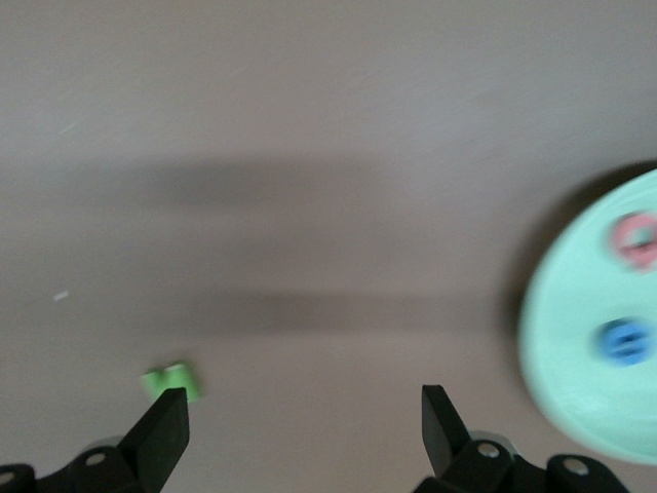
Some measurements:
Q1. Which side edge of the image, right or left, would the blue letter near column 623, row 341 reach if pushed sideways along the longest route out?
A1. left

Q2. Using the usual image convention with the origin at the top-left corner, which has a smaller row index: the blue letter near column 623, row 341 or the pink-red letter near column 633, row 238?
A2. the pink-red letter

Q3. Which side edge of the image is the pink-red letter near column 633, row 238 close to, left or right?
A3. right

